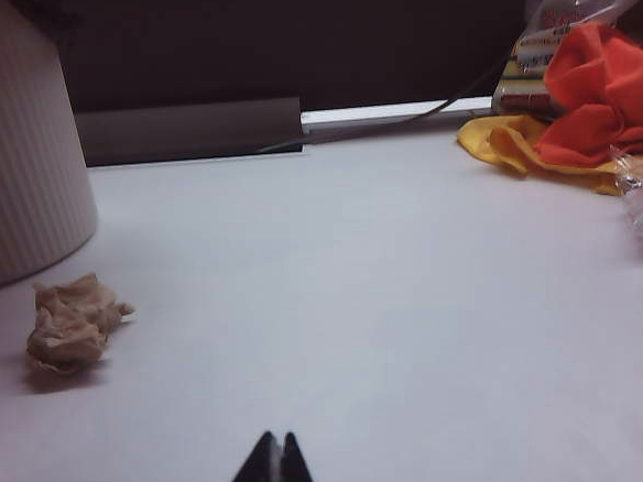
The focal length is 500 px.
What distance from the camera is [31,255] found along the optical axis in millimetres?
446

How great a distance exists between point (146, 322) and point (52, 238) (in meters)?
0.15

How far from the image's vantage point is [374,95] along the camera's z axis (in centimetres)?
78.4

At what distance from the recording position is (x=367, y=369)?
32.0 cm

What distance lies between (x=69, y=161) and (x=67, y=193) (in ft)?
0.10

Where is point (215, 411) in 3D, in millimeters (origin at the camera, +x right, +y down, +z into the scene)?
(-63, 101, 298)

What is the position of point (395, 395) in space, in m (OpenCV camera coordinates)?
(0.044, 0.092, 0.298)

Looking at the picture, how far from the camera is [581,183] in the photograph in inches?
21.30

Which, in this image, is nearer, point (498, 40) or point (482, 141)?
point (482, 141)

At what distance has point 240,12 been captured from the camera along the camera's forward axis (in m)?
0.72

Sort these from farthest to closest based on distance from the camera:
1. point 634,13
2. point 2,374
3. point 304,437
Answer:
point 634,13
point 2,374
point 304,437

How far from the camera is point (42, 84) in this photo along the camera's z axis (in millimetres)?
422

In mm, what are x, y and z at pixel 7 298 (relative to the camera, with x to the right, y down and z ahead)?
(-262, 48, 420)

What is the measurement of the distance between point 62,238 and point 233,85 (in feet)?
1.31

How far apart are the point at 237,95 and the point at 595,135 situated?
1.636 feet

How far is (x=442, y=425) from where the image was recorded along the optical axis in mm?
277

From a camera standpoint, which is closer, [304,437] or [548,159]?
[304,437]

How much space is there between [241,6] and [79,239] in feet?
1.38

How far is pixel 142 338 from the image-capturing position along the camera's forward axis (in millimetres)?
362

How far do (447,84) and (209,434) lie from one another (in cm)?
66.0

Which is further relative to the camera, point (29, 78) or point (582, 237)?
point (582, 237)

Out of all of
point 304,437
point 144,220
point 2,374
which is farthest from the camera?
point 144,220

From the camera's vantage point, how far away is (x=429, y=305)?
373 millimetres
